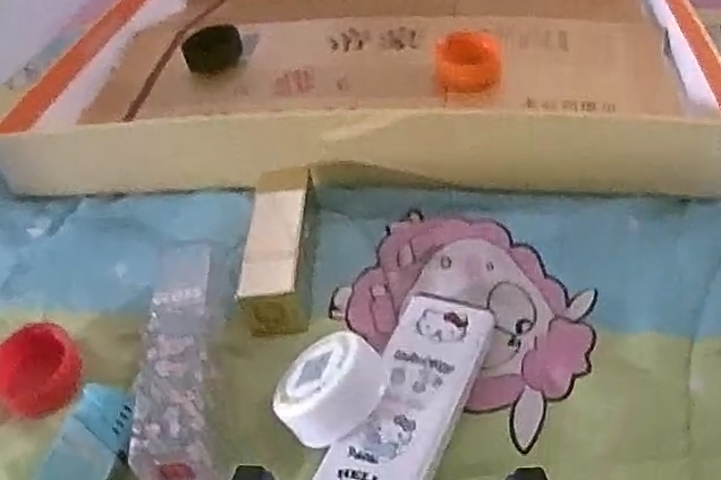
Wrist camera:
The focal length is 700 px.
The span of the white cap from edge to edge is 28mm.
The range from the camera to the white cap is 165mm.
